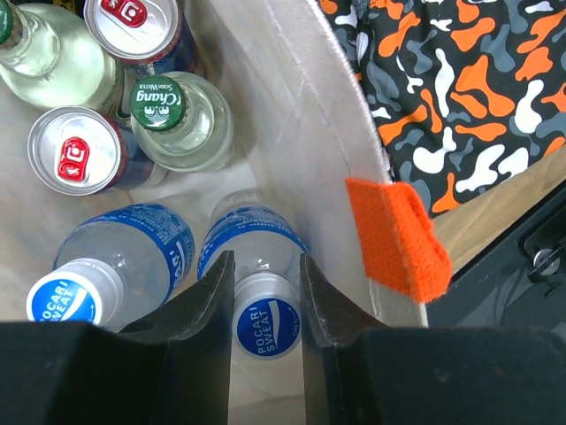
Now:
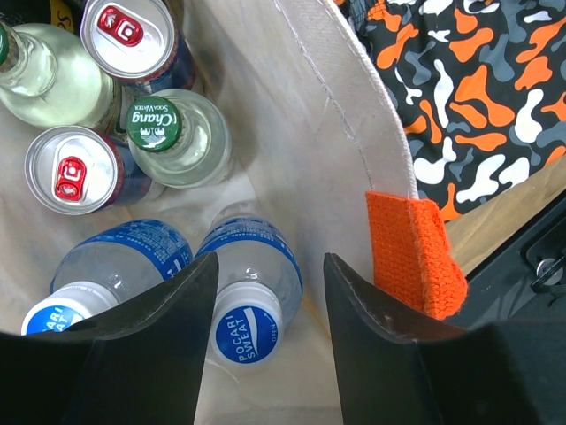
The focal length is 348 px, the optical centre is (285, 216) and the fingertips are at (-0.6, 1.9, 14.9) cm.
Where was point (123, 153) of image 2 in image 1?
[126, 135]
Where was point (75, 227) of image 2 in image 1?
[77, 208]
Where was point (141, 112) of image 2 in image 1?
[145, 90]
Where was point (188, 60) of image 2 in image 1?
[191, 44]
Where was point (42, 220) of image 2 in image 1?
[43, 200]
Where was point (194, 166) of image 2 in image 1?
[196, 149]
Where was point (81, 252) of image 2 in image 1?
[85, 231]
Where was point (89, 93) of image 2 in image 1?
[92, 74]
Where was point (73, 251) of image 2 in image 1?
[77, 230]
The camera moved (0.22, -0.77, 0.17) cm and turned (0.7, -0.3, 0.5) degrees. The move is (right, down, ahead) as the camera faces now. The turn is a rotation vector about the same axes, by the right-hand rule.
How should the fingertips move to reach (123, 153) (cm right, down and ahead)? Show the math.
Same point in image 1: (126, 135)
Lens distortion: small
Corrected for the turn = (126, 135) rotated by (-0.7, 0.3, -0.5) degrees = (128, 141)
Shift in y = 141 - 153 = -12 px
Pixels from centre = 141 - 216 = -75 px
Depth = (focal length * move down - pixels from centre * move ahead) / shift = (348 * (-0.77) - (-75) * 0.17) / (-12) = (-267.96 - (-12.75)) / (-12) = -255.21 / (-12) = 21.3 cm
Right of the camera = (x - centre x) * depth / focal length = (123 - 285) * 21.3 / 348 = -9.9 cm
Down from the camera = (y - centre y) * depth / focal length = (153 - 216) * 21.3 / 348 = -3.9 cm
From the fingertips = (right, down, depth) - fingertips = (-9.9, -3.9, 21.3) - (-0.6, 1.9, 14.9) = (-9.3, -5.8, 6.4) cm
If I closed now, would that point be between the fingertips? no
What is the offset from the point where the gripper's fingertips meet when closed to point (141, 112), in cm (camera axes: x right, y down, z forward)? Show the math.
Same point in image 1: (145, 90)
Lens distortion: small
Corrected for the turn = (145, 90) rotated by (-0.7, 0.3, -0.5) degrees = (147, 96)
Shift in y = 96 - 112 = -16 px
Pixels from centre = 96 - 216 = -120 px
Depth = (focal length * move down - pixels from centre * move ahead) / shift = (348 * (-0.77) - (-120) * 0.17) / (-16) = (-267.96 - (-20.4)) / (-16) = -247.56 / (-16) = 15.5 cm
Right of the camera = (x - centre x) * depth / focal length = (141 - 285) * 15.5 / 348 = -6.4 cm
Down from the camera = (y - centre y) * depth / focal length = (112 - 216) * 15.5 / 348 = -4.6 cm
From the fingertips = (right, down, depth) - fingertips = (-6.4, -4.6, 15.5) - (-0.6, 1.9, 14.9) = (-5.8, -6.5, 0.6) cm
If I closed now, would that point be between the fingertips? no
